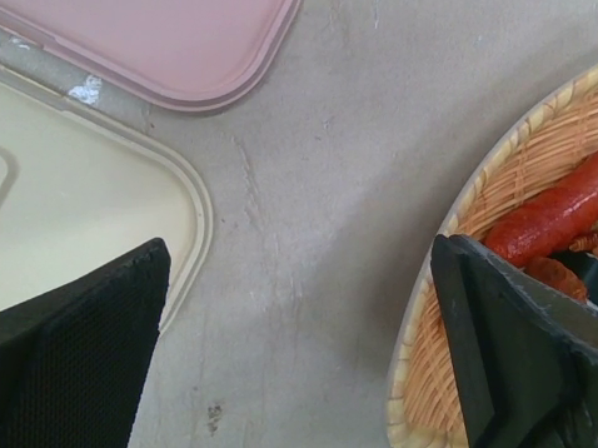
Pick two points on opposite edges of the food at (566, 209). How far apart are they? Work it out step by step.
Actual span ≈ 2.6 cm
Edge pixels: (550, 187), (582, 232)
Apparent span = sqrt((582 - 550)^2 + (232 - 187)^2) = 55 px
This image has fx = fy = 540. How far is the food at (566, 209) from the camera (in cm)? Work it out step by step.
Depth = focal length * actual span / apparent span = 540 * 2.6 / 55 = 25.5 cm
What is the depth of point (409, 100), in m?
0.267
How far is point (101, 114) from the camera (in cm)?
22.5
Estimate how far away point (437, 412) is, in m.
0.238
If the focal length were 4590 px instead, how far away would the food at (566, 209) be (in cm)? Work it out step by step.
Depth = focal length * actual span / apparent span = 4590 * 2.6 / 55 = 217.0 cm
